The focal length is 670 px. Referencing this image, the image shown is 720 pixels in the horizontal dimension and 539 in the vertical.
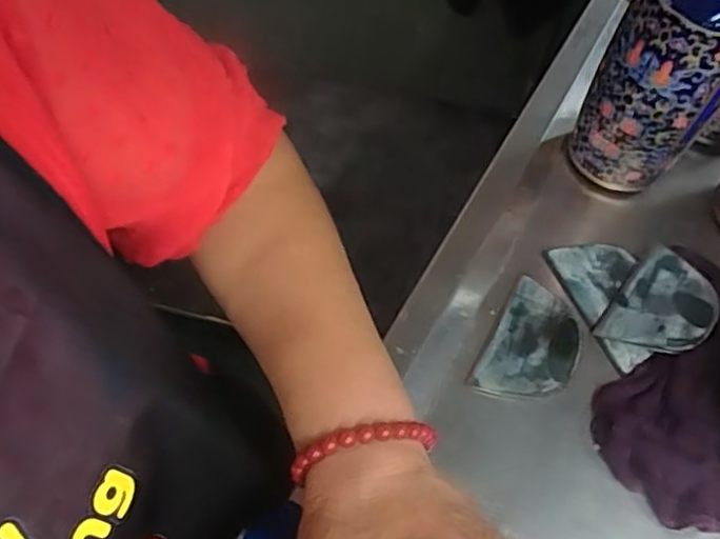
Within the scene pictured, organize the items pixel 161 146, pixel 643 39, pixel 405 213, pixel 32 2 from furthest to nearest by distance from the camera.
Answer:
pixel 405 213, pixel 643 39, pixel 161 146, pixel 32 2

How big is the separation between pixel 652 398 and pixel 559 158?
207 mm

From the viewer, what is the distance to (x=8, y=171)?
23.3 centimetres

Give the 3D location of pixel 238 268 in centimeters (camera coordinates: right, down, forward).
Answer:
(-6.3, 0.0, 34.7)

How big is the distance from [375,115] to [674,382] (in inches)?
41.02

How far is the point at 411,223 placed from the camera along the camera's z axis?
1239 millimetres

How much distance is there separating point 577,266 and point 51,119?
34.6 cm

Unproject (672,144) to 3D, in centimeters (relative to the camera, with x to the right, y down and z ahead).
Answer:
(21.2, -8.5, 45.9)

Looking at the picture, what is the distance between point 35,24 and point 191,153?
0.314ft

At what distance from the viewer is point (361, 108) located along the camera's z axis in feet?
4.54

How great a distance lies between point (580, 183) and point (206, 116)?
31.3 cm

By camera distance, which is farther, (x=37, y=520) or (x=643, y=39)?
(x=643, y=39)

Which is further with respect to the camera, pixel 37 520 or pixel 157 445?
pixel 157 445

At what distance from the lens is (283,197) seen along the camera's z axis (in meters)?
0.35

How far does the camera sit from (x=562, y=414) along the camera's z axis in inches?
16.40

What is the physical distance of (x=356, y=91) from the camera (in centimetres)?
141.8

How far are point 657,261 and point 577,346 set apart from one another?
0.286ft

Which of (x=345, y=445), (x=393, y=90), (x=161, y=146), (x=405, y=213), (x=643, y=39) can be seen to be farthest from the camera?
(x=393, y=90)

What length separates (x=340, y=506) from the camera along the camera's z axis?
0.26m

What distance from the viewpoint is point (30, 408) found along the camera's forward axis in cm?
23.8

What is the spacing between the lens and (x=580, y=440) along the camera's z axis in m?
0.41

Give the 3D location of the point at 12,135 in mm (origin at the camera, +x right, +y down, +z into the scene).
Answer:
(-122, -47, 237)

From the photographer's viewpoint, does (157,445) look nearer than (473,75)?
Yes
